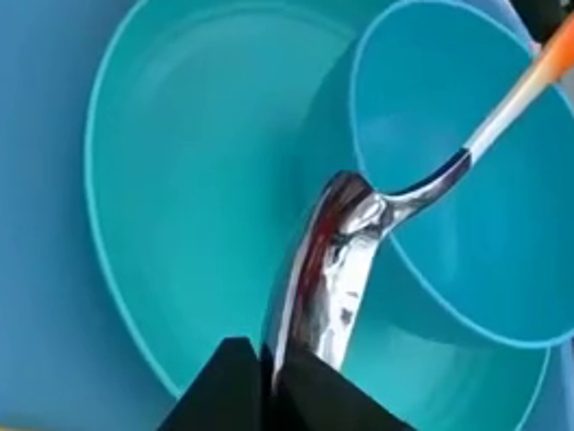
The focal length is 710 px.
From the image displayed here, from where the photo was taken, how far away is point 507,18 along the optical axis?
460 millimetres

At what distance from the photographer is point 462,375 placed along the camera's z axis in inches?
13.36

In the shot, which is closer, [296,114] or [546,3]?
[546,3]

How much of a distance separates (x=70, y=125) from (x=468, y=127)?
19.3cm

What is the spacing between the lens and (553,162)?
34.9cm

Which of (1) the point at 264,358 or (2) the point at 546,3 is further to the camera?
(2) the point at 546,3

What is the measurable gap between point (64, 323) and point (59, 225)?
38 mm

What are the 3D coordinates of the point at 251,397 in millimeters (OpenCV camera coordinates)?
(-4, 21, 83)

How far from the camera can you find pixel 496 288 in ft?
1.066

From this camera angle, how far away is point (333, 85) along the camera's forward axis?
27.5 centimetres

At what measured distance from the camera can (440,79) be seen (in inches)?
13.46

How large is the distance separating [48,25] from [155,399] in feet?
0.522

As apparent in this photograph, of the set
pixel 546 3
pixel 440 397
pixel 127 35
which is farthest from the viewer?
pixel 440 397

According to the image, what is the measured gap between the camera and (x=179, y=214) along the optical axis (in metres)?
0.287

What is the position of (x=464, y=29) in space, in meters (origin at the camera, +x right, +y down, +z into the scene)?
(0.076, -0.081, 0.325)

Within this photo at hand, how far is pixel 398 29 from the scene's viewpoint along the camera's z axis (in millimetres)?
303

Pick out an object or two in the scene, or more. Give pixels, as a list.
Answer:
- spoon (448, 170)

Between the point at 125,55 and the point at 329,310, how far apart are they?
0.186m
